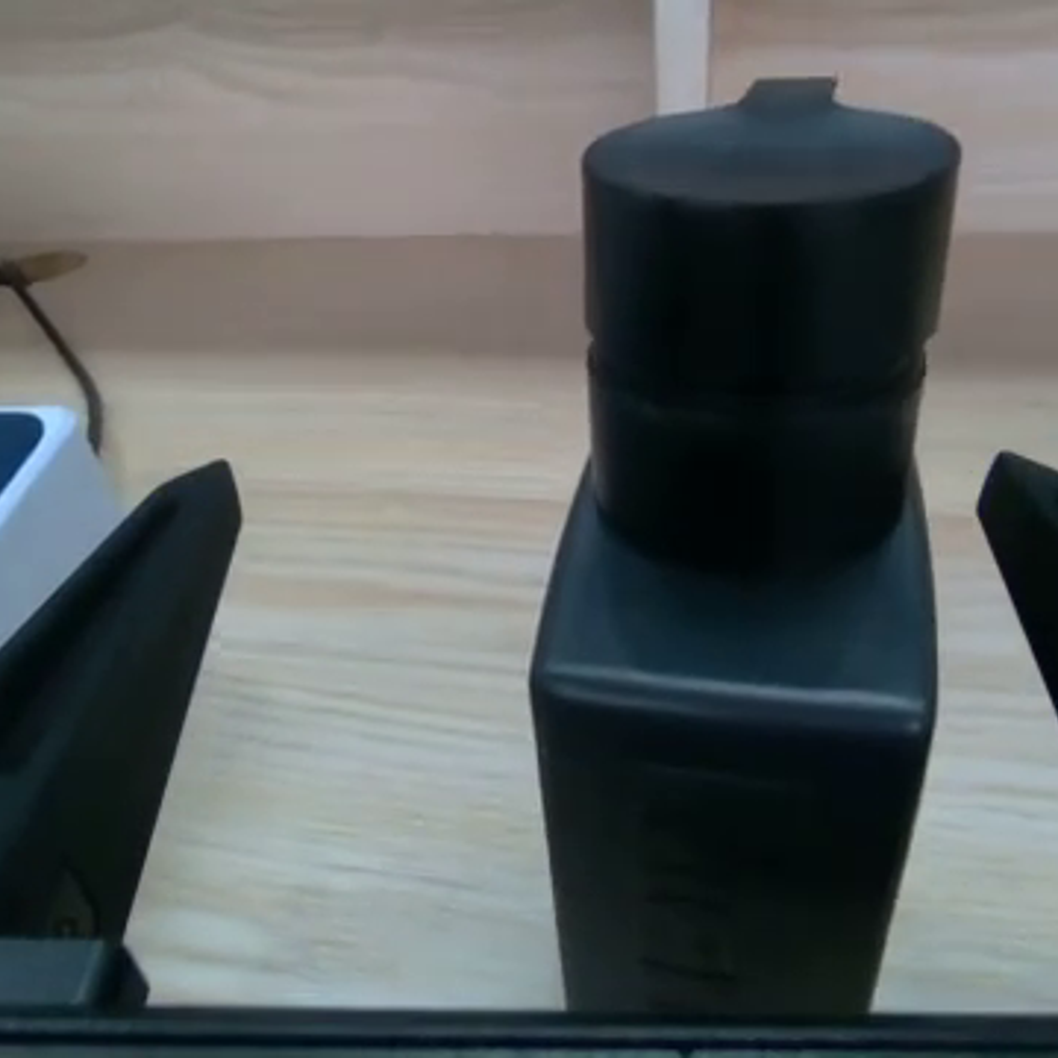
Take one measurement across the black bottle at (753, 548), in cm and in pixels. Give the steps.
Physical size ≈ 3.3 cm
Edges: (559, 541), (926, 556)
Apparent size = √((926 − 559)² + (556 − 541)²) = 367 px
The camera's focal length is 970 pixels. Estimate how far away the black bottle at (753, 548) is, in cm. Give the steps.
Distance = focal length × physical size ÷ apparent size = 970 × 3.3 ÷ 367 = 8.7 cm
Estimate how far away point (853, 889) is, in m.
0.083
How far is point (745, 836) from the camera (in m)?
0.082
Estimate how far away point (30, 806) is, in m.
0.072
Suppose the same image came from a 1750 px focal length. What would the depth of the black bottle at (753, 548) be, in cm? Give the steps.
Distance = focal length × physical size ÷ apparent size = 1750 × 3.3 ÷ 367 = 15.7 cm
